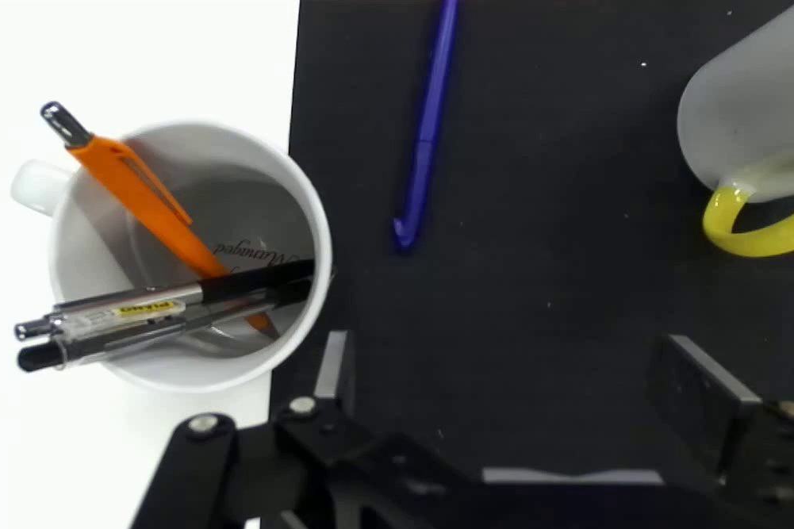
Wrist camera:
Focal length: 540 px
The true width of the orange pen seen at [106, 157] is 14 mm.
